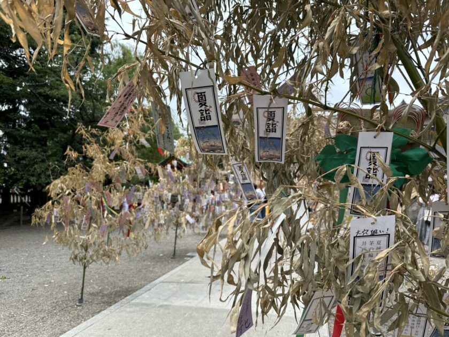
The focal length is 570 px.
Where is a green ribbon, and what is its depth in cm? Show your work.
Location: (396, 164)
Opposite edges: (316, 156), (431, 159)
Apparent size = √((431 - 316)² + (159 - 156)²) = 115 px
Actual size ≈ 22.4 cm
Distance = focal length · actual size / apparent size = 570 · 22.4 / 115 = 111.0 cm
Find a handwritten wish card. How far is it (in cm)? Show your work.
Location: (203, 110)
Opposite edges: (195, 71), (213, 153)
Apparent size = √((213 - 195)² + (153 - 71)²) = 84 px
Actual size ≈ 15.6 cm
Distance = focal length · actual size / apparent size = 570 · 15.6 / 84 = 105.9 cm
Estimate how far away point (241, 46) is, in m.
1.347
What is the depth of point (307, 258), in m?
0.952
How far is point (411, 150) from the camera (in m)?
1.078
